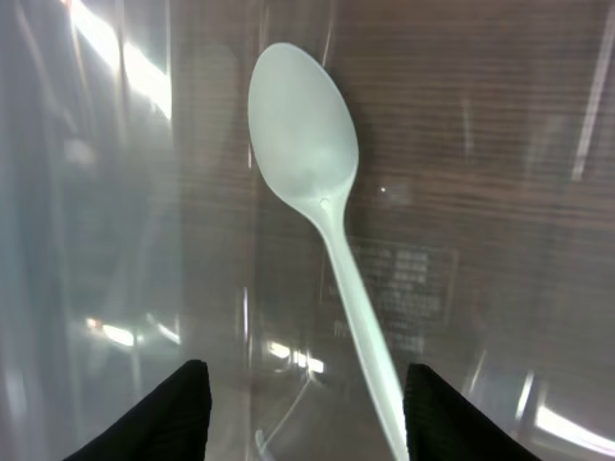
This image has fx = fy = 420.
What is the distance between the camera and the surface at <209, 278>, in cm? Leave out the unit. 18.3
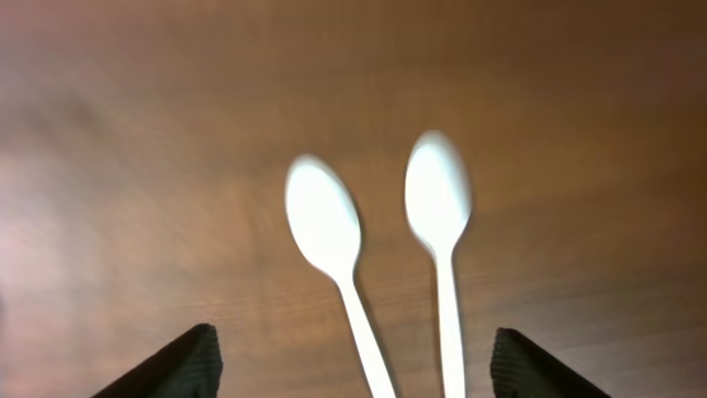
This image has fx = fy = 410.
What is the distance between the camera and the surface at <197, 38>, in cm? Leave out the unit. 22.6
